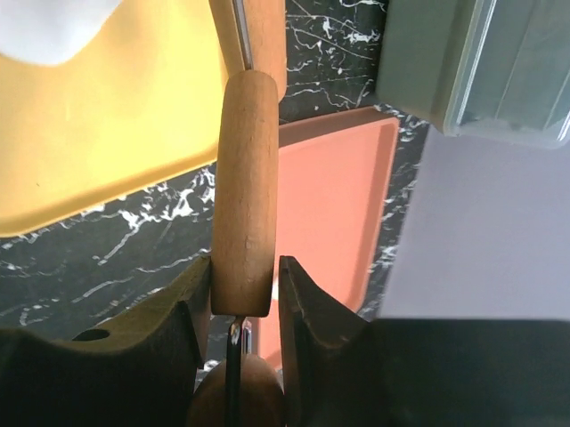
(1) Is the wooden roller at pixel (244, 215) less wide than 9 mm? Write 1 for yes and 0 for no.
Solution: 0
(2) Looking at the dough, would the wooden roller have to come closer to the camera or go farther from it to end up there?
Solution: farther
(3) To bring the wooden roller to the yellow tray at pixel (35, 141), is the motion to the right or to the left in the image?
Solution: left
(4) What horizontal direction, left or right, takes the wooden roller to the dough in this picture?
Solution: left
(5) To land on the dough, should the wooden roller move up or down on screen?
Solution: up
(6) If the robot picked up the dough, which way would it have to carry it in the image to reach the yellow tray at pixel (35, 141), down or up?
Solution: down
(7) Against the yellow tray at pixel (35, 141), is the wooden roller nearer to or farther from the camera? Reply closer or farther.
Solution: closer
